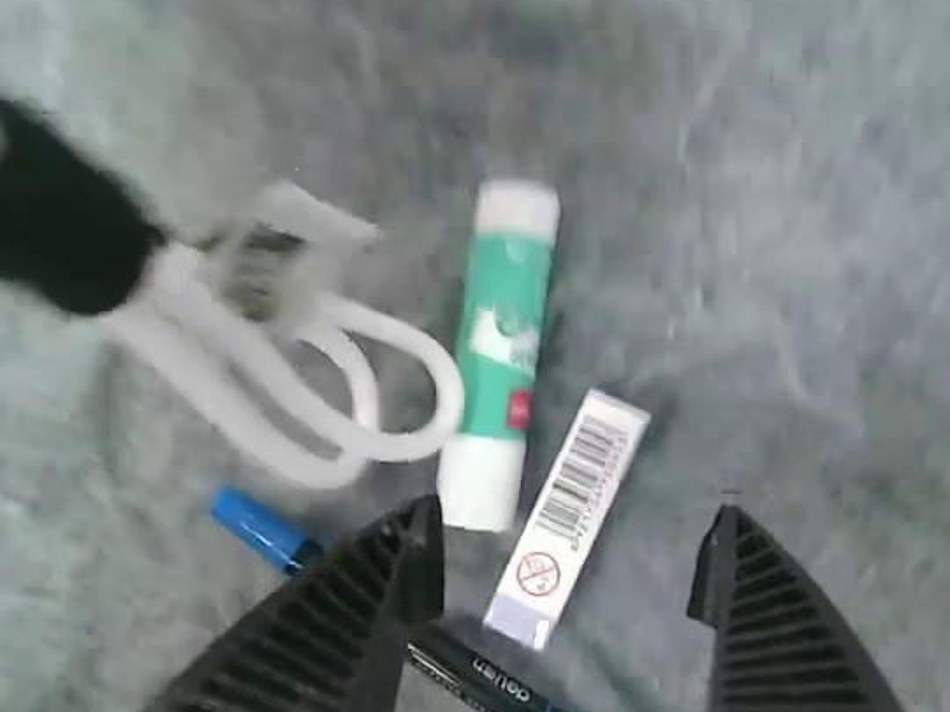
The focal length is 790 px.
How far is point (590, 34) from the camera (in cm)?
20.0
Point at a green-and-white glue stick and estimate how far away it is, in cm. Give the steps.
Position in the image: (518, 211)
Edges: (471, 527), (521, 181)
Size in pixels = sqrt((521 - 471)^2 + (527 - 181)^2) = 350 px
Real size: about 8.4 cm
Depth = focal length * real size / size in pixels = 790 * 8.4 / 350 = 19.0 cm
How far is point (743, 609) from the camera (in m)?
0.105
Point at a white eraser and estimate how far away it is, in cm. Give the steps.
Position in the image: (591, 464)
Edges: (512, 638), (620, 401)
Size in pixels = sqrt((620 - 512)^2 + (638 - 401)^2) = 260 px
Real size: about 5.8 cm
Depth = focal length * real size / size in pixels = 790 * 5.8 / 260 = 17.6 cm
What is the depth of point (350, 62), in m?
0.207
